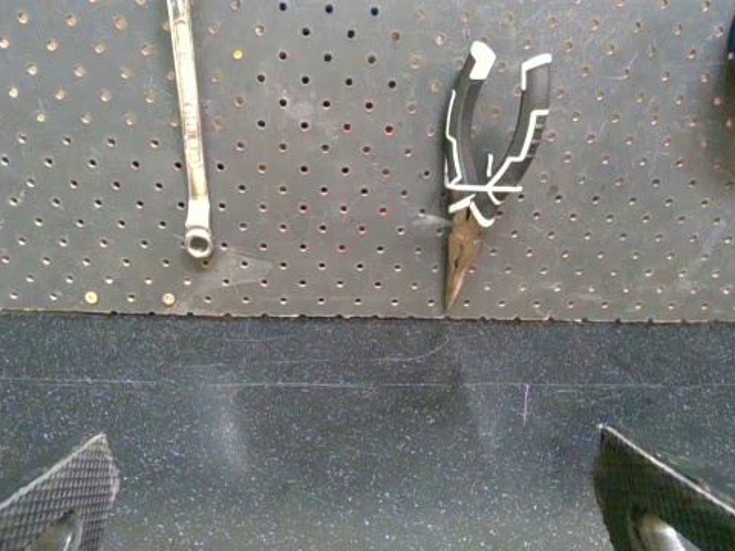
1. Tell me whether the pegboard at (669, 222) is left or right of the end effector.
right
2. tcp to the pliers along the approach axis, how far
(in cm)
21.0
3. depth of the pegboard
(in cm)
33.9
4. How far must I translate sideways so my jaws align with the pliers, in cm? Count right as positive.
+6.3
